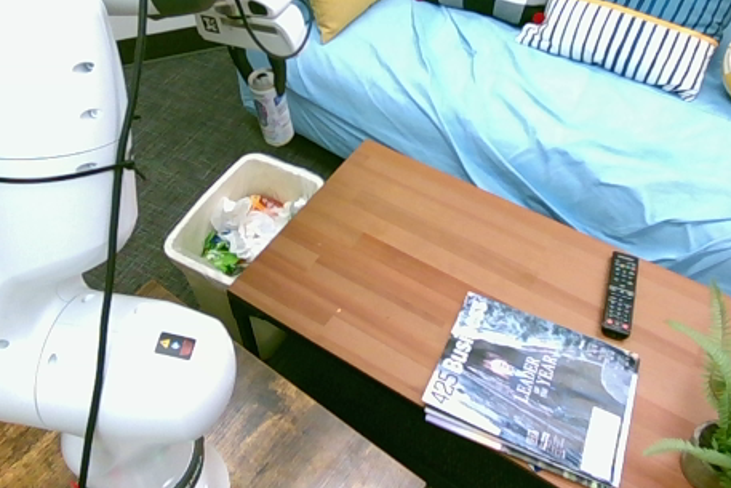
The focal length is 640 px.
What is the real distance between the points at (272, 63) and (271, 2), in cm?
13.0
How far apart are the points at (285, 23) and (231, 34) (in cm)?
12.3
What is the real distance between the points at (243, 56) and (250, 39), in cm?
6.8
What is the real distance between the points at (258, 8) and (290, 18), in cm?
5.1
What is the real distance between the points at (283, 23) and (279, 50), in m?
0.060
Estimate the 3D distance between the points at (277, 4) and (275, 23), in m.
0.029
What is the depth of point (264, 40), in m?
0.992
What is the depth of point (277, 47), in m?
0.988
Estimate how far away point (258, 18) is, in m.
0.948
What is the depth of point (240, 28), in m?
0.999
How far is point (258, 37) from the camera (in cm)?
99.4
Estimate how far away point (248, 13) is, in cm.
94.1
